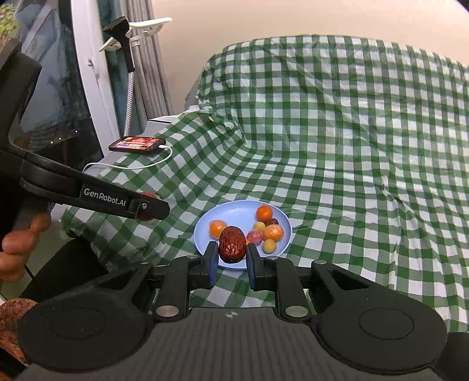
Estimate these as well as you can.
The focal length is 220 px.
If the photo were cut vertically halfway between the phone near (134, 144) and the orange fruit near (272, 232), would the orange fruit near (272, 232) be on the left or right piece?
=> right
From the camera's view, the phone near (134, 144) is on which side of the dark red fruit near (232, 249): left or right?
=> left
